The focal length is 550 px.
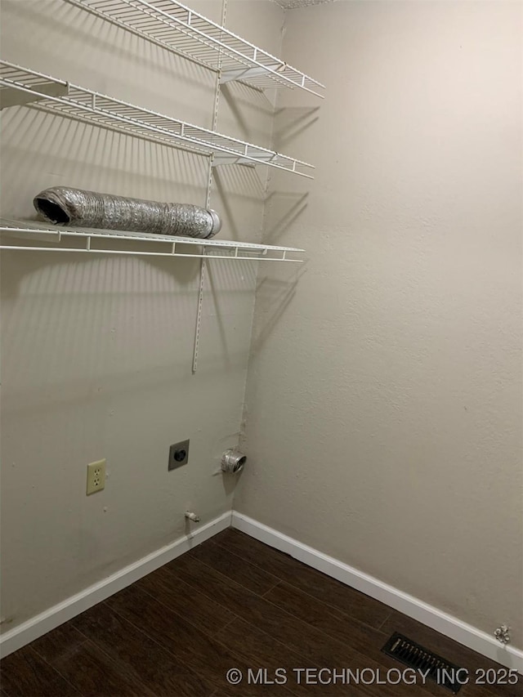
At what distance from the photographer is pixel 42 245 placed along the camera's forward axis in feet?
4.63

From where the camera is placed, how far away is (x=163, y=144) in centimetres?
167

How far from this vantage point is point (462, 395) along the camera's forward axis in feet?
5.67

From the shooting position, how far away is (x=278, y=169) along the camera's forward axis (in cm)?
209

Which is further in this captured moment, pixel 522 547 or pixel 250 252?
pixel 250 252

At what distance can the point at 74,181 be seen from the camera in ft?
4.75

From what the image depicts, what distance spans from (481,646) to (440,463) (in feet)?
1.92

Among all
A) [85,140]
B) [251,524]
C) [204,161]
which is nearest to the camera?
[85,140]

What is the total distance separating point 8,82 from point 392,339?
4.34 ft

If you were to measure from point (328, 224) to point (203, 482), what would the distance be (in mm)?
1089

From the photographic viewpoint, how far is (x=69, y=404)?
5.10ft

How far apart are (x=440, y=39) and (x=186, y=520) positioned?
6.07ft

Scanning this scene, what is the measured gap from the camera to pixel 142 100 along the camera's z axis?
1.57 metres

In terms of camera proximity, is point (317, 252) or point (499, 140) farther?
point (317, 252)

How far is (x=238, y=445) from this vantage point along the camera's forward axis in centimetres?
229

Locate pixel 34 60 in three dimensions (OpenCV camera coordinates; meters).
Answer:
(-0.54, -0.69, 1.30)

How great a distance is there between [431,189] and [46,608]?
1736 millimetres

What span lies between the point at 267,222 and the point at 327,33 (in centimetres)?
68

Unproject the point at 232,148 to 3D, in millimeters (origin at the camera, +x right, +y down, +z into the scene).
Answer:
(-100, -687, 1880)

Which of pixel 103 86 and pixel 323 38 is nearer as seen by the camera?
pixel 103 86

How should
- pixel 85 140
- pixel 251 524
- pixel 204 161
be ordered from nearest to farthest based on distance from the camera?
1. pixel 85 140
2. pixel 204 161
3. pixel 251 524

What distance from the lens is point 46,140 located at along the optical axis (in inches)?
53.8

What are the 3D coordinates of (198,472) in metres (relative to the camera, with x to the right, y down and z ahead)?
(-0.24, 0.48, 2.11)
